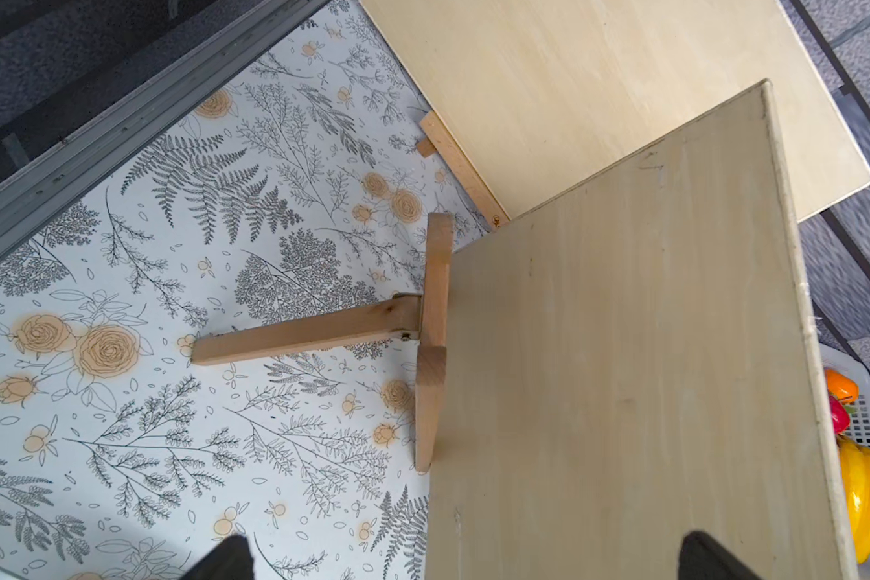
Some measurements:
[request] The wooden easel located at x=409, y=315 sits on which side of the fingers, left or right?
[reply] Left
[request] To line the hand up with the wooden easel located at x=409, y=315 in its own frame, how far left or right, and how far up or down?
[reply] Left: 30 millimeters, down: 32 millimeters
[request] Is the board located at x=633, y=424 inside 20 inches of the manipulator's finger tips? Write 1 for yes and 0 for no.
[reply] 1
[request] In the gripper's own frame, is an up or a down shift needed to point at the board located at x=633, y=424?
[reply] Down
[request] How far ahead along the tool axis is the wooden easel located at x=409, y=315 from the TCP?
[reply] 160 millimeters
